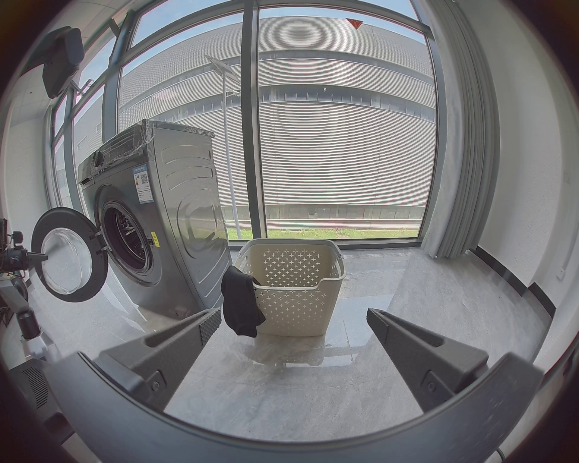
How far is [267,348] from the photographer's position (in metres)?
0.551

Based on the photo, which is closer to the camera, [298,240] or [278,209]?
[298,240]

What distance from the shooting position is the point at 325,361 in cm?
48.9

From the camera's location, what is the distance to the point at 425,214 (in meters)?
1.159

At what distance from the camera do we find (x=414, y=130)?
878 millimetres

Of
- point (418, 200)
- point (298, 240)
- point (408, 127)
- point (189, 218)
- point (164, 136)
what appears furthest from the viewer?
point (418, 200)

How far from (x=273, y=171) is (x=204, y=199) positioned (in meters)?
0.599

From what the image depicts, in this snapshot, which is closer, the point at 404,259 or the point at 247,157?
the point at 247,157

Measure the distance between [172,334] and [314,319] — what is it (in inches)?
22.45

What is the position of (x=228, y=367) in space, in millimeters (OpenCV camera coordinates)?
(-243, 535, 460)

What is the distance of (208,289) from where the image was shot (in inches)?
24.81

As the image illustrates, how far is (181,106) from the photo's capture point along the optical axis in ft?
2.685

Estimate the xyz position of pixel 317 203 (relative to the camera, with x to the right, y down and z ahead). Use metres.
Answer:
(0.204, -0.209, 1.168)

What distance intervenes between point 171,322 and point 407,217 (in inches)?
73.27

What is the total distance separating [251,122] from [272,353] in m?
1.188

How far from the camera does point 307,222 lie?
1.239 m

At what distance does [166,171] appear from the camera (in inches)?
15.17

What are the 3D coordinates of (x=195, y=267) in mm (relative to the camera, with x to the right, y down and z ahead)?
(-370, 144, 547)

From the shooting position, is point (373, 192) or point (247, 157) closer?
point (247, 157)

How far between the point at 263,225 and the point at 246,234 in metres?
0.203

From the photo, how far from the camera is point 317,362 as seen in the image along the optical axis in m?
0.487

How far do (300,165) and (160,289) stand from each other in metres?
1.087

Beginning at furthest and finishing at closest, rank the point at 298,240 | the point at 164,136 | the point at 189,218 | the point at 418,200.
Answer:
1. the point at 418,200
2. the point at 298,240
3. the point at 189,218
4. the point at 164,136
